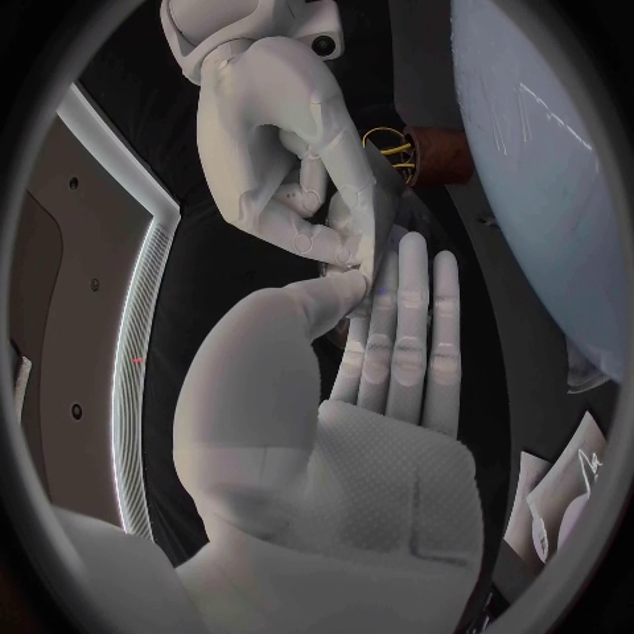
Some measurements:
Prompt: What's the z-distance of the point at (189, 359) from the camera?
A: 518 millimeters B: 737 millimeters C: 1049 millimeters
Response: B

